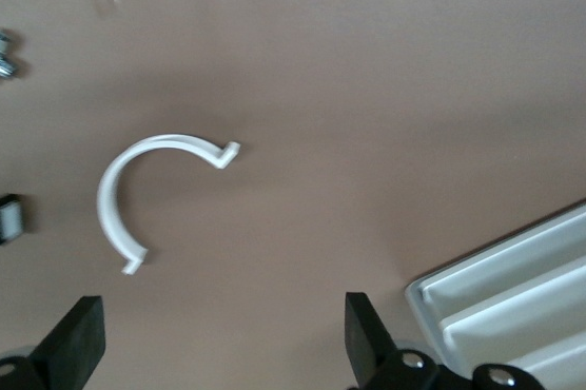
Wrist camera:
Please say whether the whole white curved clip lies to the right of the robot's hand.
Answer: no
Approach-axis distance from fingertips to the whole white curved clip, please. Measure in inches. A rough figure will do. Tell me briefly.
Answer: 10 inches.
